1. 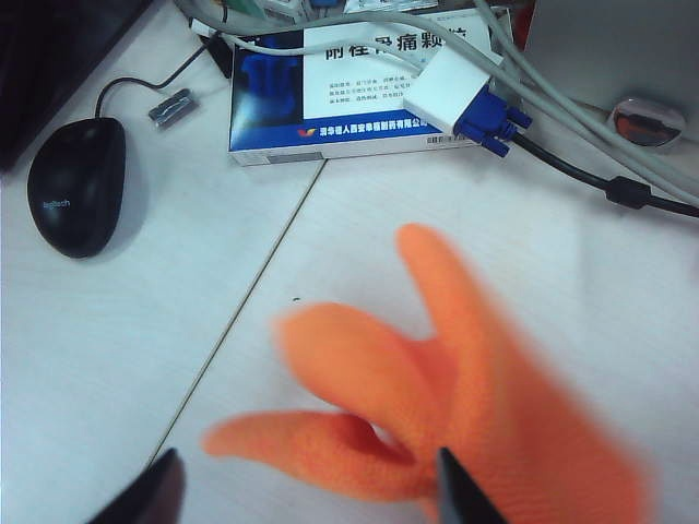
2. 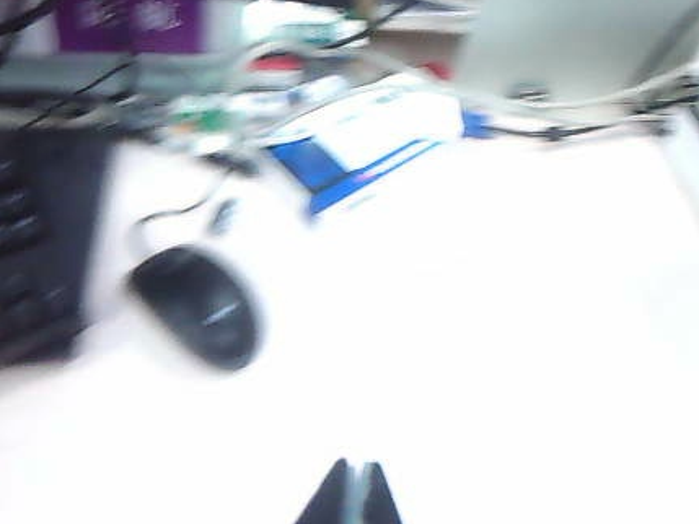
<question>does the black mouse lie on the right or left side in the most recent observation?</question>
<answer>Left</answer>
